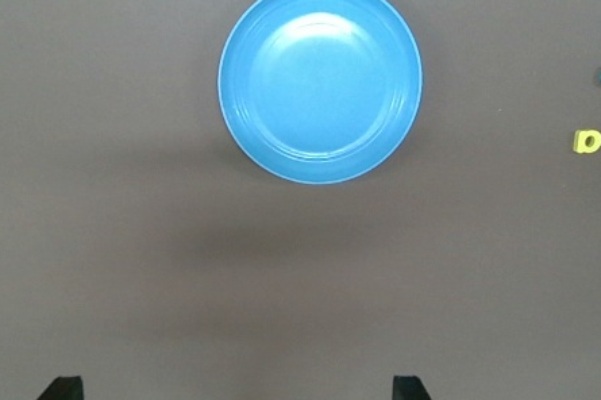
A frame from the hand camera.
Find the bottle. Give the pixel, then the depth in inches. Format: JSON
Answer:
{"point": null, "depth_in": null}
